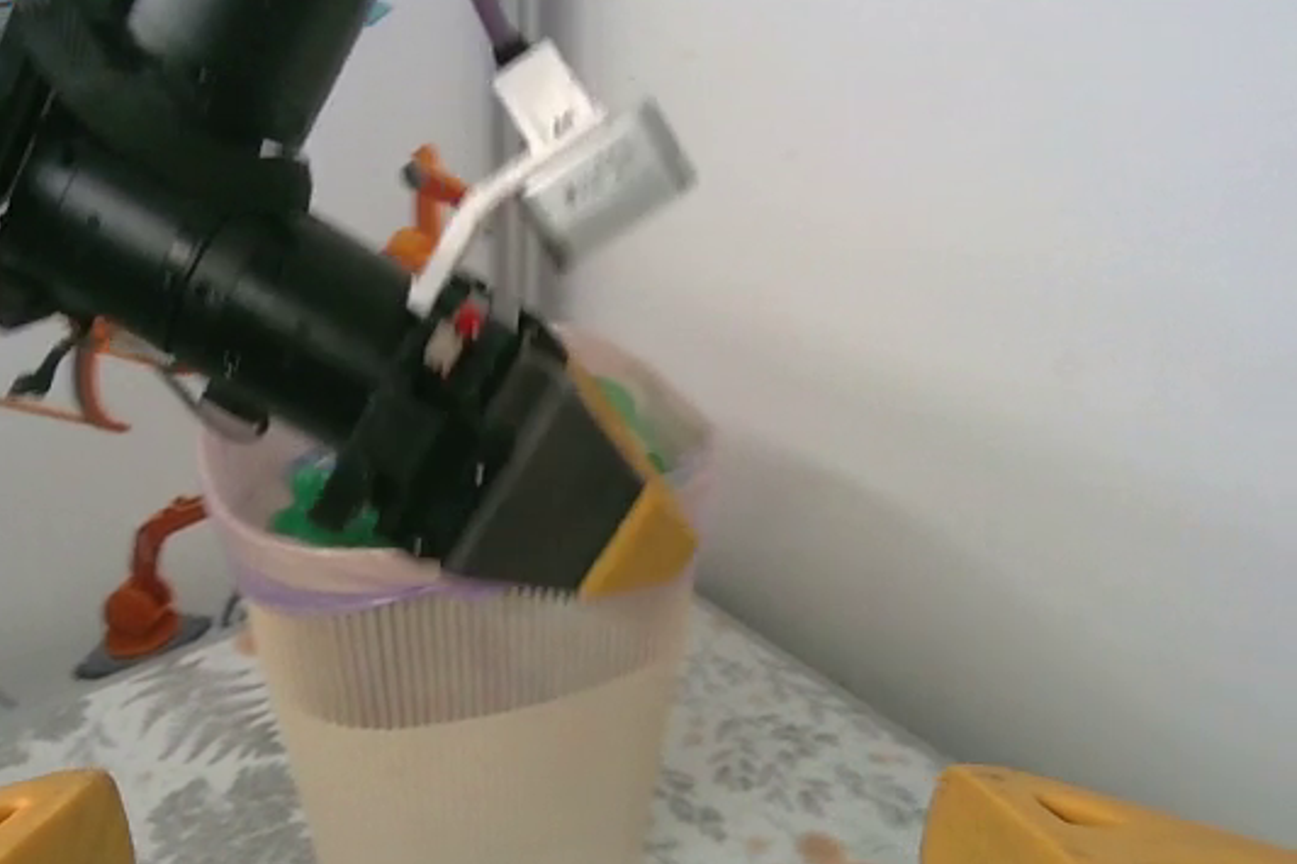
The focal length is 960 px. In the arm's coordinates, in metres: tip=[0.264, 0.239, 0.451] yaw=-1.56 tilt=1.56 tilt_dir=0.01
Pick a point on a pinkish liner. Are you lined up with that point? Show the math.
Pinkish liner: pixel (254, 539)
Where the gripper would land if it went straight down: below the picture
Error right in the picture ≈ -0.110 m
Error up in the picture ≈ 0.269 m
Picture right, in the arm's axes = (cos(yaw), sin(yaw)) = (cos(-1.56), sin(-1.56)) = (0.011, -1.000)
Picture up, in the arm's axes = (-sin(yaw), cos(yaw)) = (1.000, 0.011)
Move = error right × picture right + error up × picture up = -0.110 × (0.011, -1.000) + 0.269 × (1.000, 0.011) = (0.268, 0.113) m
New position = tip + move = (0.264, 0.239) + (0.268, 0.113) = (0.532, 0.352) m
Distance to move = √(0.268² + 0.113²) = 0.291 m
Lined up (within 0.02 m)? 0.291 ≥ 0.02, so no
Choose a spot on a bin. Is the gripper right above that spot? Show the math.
Bin: pixel (473, 811)
Where the gripper would land if it went straight down: below the picture
Error right in the picture ≈ -0.023 m
Error up in the picture ≈ 0.279 m
Picture right, in the arm's axes = (cos(yaw), sin(yaw)) = (cos(-1.56), sin(-1.56)) = (0.011, -1.000)
Picture up, in the arm's axes = (-sin(yaw), cos(yaw)) = (1.000, 0.011)
Move = error right × picture right + error up × picture up = -0.023 × (0.011, -1.000) + 0.279 × (1.000, 0.011) = (0.279, 0.026) m
New position = tip + move = (0.264, 0.239) + (0.279, 0.026) = (0.543, 0.265) m
Distance to move = √(0.279² + 0.026²) = 0.280 m
Lined up (within 0.02 m)? 0.280 ≥ 0.02, so no
